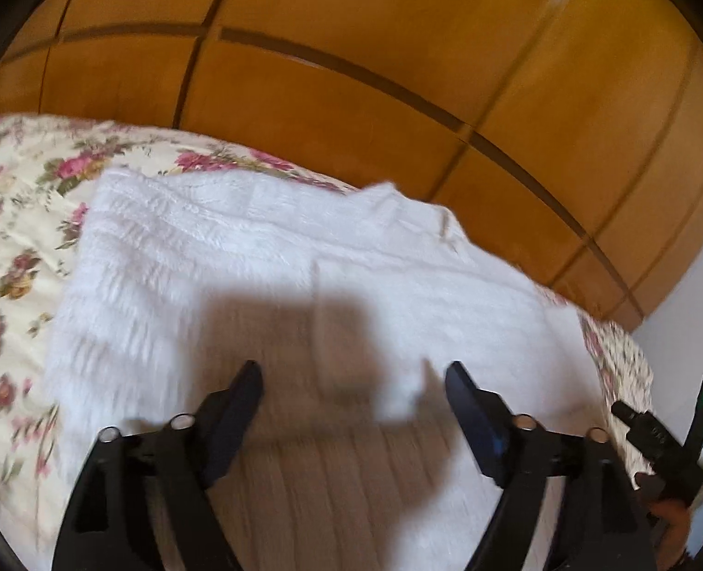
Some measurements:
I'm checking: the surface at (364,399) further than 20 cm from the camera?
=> No
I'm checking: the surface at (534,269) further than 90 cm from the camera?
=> No
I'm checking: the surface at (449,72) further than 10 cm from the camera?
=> Yes
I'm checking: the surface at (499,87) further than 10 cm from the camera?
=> Yes
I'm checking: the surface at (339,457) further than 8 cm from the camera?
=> Yes
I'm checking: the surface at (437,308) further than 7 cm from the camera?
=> Yes
